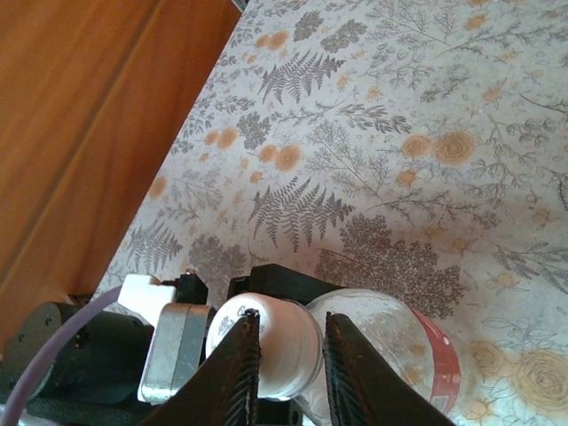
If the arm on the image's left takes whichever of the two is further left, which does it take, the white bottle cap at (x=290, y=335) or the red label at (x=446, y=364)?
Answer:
The white bottle cap
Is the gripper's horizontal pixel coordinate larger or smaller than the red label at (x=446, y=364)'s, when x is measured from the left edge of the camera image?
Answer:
Smaller
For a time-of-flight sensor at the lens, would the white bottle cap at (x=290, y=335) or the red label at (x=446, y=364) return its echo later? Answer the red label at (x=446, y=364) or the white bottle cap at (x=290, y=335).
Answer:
The red label
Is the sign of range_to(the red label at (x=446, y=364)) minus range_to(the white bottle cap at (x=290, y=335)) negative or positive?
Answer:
Positive
